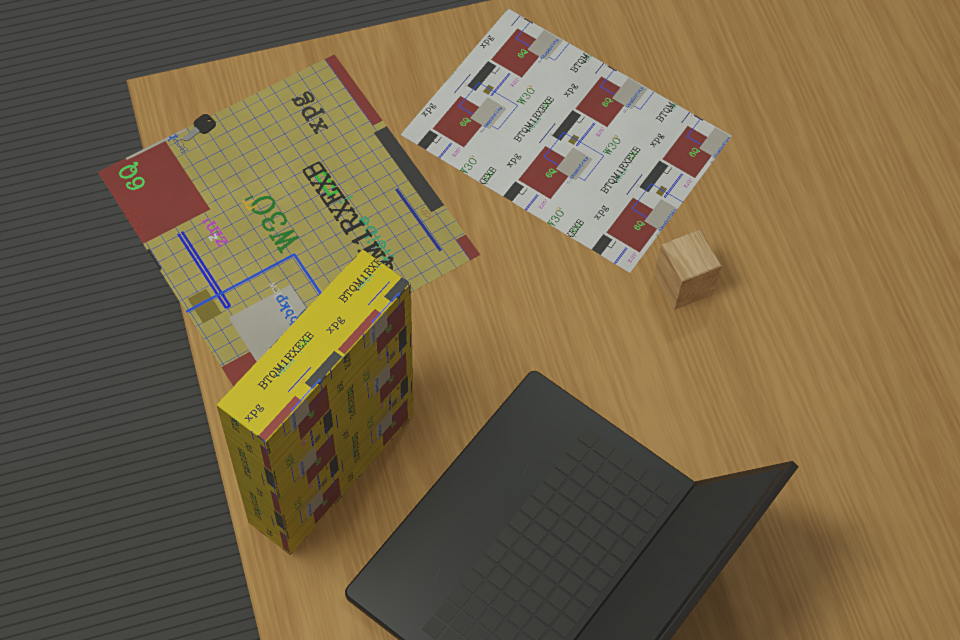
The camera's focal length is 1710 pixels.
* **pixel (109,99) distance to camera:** 2.62 meters
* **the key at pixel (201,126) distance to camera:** 1.86 meters
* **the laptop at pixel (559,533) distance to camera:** 1.65 meters
